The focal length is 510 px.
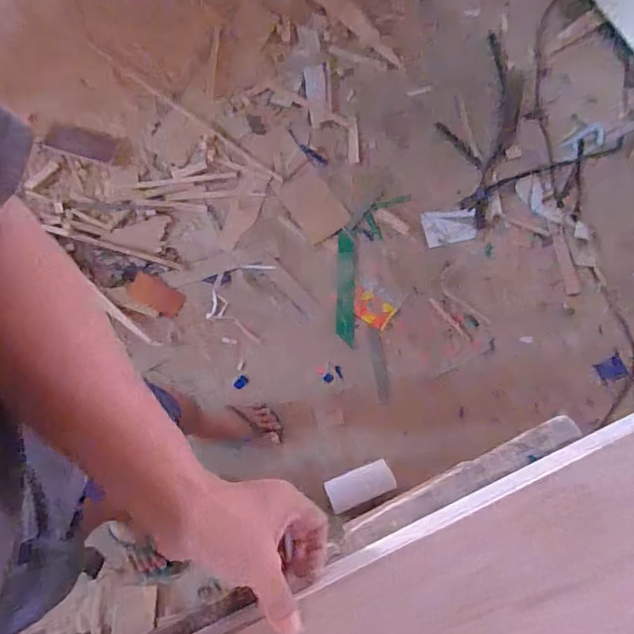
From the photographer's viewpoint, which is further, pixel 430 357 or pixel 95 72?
pixel 95 72

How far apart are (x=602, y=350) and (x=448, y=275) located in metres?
0.431

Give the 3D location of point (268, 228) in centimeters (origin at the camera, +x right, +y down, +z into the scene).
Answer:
(-13.2, -24.4, 140.2)

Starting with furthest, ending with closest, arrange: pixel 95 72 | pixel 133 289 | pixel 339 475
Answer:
pixel 95 72 > pixel 133 289 > pixel 339 475

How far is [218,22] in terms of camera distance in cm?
156.7

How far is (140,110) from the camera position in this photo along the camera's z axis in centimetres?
141.7

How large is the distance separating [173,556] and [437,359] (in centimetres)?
107.7

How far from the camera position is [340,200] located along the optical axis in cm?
142.7

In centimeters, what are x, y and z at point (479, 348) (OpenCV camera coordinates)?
(42.7, 8.4, 134.0)

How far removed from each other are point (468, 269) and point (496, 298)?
10.7cm

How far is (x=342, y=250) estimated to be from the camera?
140.0cm

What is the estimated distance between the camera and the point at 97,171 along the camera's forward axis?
1403mm

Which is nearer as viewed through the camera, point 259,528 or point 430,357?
point 259,528

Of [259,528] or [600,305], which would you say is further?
[600,305]

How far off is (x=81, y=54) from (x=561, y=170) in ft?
4.745

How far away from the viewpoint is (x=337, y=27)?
1.519 metres

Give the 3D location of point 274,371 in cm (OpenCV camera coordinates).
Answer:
(-10.9, 14.3, 132.9)

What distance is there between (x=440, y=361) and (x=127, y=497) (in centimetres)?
109.0

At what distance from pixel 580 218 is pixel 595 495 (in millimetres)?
1165

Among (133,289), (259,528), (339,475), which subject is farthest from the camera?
(133,289)

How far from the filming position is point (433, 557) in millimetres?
389

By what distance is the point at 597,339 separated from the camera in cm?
131.7

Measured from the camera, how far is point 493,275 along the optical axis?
1386 mm
